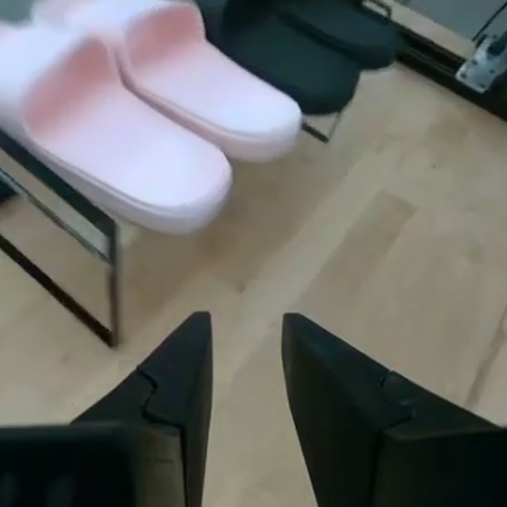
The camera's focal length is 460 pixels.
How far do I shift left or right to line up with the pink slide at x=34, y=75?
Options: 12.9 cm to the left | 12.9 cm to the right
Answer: 12.9 cm to the left
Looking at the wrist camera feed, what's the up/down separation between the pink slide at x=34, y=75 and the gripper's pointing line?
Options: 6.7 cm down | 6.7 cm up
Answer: 6.7 cm up
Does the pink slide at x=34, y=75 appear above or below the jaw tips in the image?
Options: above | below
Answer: above
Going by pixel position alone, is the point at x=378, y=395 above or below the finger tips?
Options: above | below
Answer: below
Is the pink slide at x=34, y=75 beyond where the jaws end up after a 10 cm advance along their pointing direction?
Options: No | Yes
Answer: Yes
